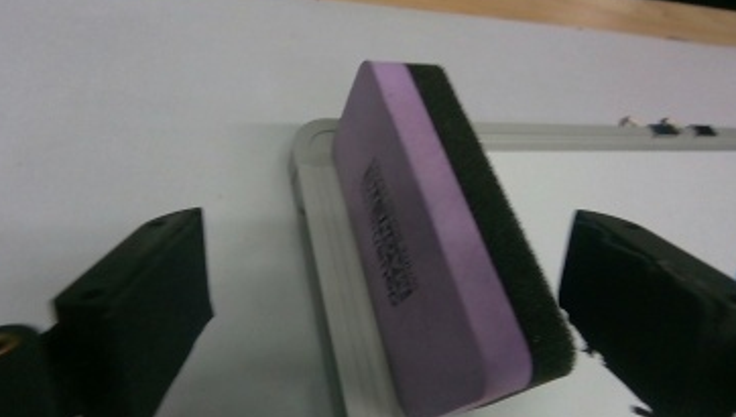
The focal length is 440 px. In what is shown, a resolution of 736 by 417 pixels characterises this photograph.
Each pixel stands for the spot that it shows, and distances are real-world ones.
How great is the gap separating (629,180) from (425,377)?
17.2 centimetres

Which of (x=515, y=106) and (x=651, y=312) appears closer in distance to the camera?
(x=651, y=312)

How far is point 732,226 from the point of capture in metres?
0.237

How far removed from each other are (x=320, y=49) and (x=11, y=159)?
15.0 cm

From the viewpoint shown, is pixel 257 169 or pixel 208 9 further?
pixel 208 9

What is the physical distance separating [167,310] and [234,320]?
7.1cm

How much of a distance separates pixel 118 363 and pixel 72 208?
113mm

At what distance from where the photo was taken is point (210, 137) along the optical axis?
185 mm

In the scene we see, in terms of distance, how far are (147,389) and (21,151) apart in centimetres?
13.7

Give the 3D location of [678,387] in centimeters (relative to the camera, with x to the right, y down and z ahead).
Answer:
(5.0, 2.9, 7.3)

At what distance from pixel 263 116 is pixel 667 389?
0.571 ft

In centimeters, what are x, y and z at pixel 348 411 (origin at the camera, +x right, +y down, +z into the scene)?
(-0.6, 6.1, 13.1)

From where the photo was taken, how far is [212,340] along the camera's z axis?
0.140 metres

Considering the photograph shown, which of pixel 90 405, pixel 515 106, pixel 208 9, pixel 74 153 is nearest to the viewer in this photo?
pixel 90 405

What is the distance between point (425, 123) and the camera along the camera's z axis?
13.7 centimetres

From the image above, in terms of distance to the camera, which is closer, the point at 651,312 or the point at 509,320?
the point at 651,312

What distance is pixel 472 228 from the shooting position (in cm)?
11.9

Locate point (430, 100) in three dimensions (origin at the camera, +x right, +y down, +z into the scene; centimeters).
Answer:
(2.0, -3.5, 14.4)

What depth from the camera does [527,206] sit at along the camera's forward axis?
202mm

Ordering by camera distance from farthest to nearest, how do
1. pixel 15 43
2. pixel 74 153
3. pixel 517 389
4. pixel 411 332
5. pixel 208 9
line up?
pixel 208 9 > pixel 15 43 > pixel 74 153 > pixel 411 332 > pixel 517 389

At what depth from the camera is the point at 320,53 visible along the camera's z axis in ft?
0.772

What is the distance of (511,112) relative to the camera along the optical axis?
251 millimetres

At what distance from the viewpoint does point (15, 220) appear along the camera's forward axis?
14.2 cm
